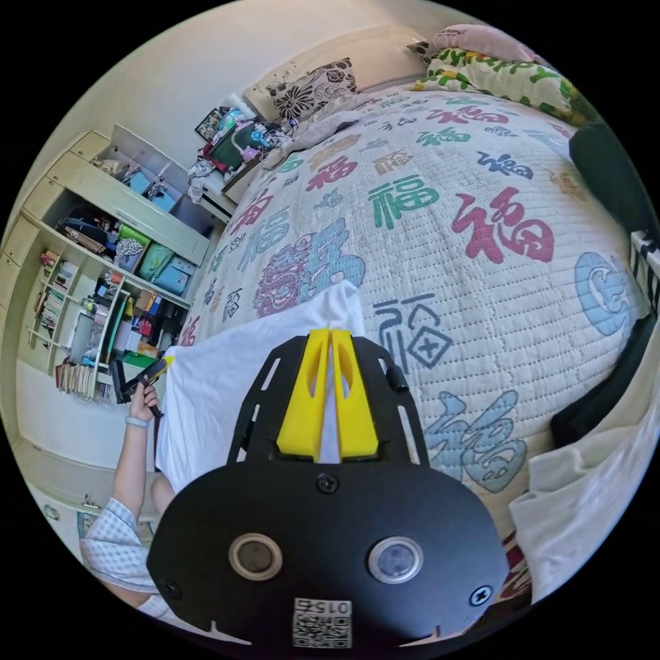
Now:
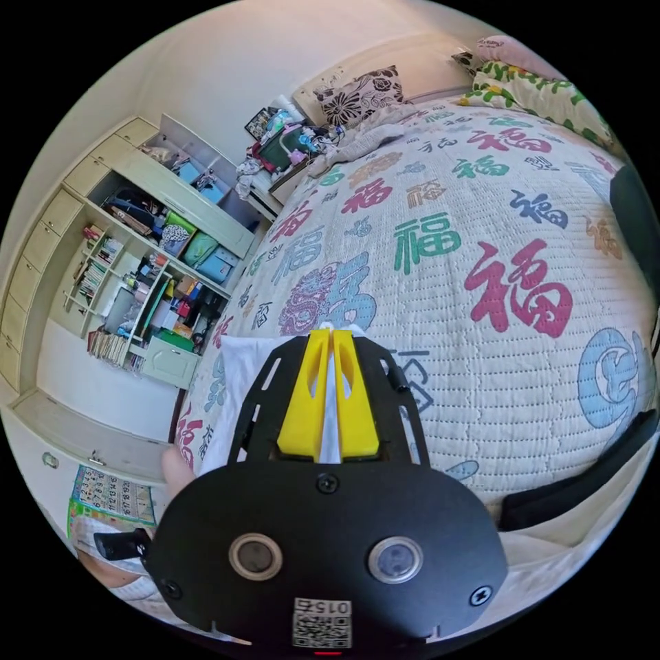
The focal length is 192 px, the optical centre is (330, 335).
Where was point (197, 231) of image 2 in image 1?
[151, 242]
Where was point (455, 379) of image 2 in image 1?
[468, 314]
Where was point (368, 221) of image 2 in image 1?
[337, 191]
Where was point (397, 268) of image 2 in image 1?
[378, 225]
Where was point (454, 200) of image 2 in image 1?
[423, 164]
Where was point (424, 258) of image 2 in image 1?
[405, 212]
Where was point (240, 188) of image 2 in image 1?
[192, 191]
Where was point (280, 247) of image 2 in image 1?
[242, 236]
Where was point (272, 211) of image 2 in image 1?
[226, 212]
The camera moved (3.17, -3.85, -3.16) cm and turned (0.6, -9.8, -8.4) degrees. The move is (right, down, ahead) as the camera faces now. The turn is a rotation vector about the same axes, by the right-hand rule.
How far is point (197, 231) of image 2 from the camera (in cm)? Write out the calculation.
In image 1: (151, 242)
Lens distortion: too large to triangulate
Depth by eye ~ 180.7 cm
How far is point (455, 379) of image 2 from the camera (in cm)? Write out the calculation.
In image 1: (468, 314)
Lens distortion: too large to triangulate
Depth by eye ~ 15.4 cm
